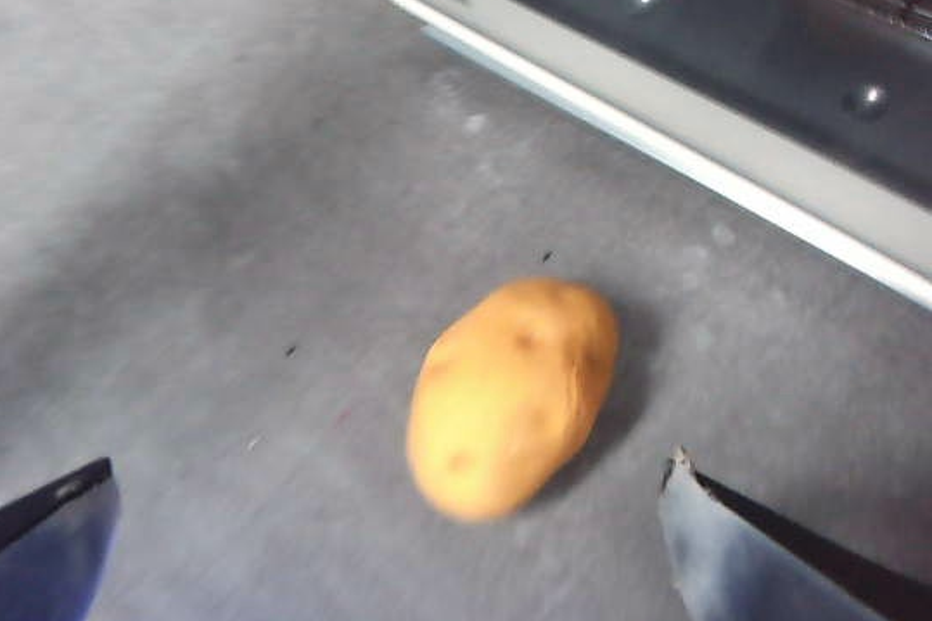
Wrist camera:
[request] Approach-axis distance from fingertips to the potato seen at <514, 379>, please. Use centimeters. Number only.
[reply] 12.3
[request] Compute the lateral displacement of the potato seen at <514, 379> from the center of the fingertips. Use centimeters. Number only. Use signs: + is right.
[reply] +4.1
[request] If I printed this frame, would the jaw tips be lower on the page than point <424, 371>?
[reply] yes
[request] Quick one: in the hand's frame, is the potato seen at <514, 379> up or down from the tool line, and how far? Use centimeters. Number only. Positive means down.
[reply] +3.8
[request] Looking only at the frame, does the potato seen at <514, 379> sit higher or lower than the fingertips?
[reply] higher
